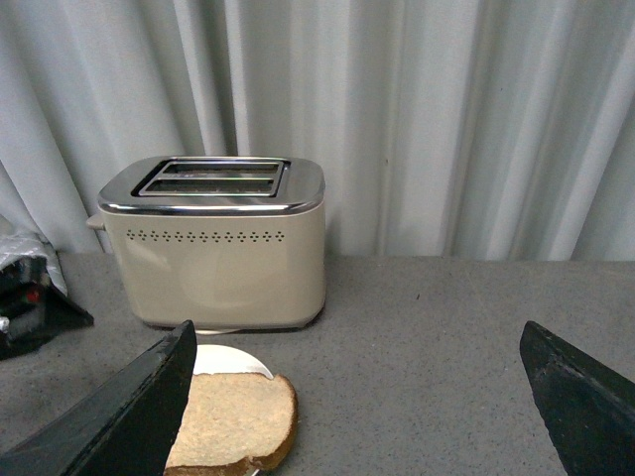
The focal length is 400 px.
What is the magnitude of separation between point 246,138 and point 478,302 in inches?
15.96

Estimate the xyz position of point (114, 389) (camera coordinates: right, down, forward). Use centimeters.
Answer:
(-3.8, 2.7, 7.3)

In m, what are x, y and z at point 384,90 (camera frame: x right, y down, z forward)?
(0.096, -0.220, 0.568)

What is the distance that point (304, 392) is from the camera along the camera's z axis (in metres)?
0.425

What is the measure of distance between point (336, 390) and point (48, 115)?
0.560 meters

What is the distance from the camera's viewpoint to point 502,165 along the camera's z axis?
591mm

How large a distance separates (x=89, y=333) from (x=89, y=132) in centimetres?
30.2

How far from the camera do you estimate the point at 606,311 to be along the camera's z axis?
0.532 meters

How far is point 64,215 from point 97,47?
0.903 ft

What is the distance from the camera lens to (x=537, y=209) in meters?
0.633

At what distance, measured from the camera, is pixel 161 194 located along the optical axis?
0.425 m

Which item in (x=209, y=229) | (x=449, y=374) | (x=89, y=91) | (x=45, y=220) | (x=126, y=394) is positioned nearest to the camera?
(x=126, y=394)

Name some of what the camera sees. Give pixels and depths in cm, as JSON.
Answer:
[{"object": "white pleated curtain", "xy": [446, 119], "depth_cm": 54.7}]

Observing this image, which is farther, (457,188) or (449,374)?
(457,188)

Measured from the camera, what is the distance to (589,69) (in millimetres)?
522

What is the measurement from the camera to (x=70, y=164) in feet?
2.016

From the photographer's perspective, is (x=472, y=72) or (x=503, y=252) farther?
(x=503, y=252)

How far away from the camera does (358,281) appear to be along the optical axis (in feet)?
1.954
